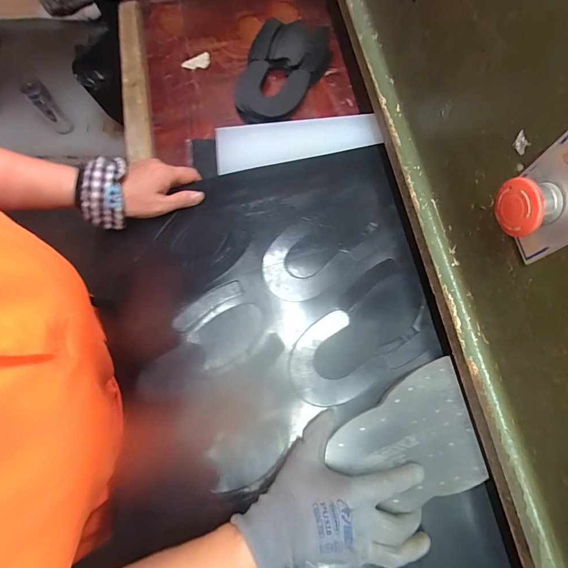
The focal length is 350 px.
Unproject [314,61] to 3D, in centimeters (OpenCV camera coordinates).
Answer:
(4.9, -35.3, 54.6)

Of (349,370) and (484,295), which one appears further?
(349,370)

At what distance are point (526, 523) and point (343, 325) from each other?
0.235 metres

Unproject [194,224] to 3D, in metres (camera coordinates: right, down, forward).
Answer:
(-0.114, -0.077, 0.452)

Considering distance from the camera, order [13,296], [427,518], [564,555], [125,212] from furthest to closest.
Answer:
[125,212] > [427,518] > [564,555] > [13,296]

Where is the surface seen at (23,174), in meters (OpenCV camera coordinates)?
(-0.288, -0.122, 0.394)

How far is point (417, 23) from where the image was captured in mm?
350

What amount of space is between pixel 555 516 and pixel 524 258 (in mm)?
218

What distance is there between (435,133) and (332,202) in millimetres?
162

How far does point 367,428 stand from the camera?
35.5cm

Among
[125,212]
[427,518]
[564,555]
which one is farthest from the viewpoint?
[125,212]

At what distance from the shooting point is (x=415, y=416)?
0.355 m

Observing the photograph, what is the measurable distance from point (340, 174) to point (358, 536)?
15.65 inches

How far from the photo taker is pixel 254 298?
422mm

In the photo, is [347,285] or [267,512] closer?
[267,512]

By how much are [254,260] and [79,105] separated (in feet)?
3.951

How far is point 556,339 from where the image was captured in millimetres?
247

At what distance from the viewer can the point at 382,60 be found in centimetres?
44.0

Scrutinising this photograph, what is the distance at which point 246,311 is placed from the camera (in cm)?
41.6

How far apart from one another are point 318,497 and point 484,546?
0.600 feet

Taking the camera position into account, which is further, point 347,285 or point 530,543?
point 347,285

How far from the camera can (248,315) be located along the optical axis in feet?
1.361

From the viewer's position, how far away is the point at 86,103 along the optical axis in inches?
47.84
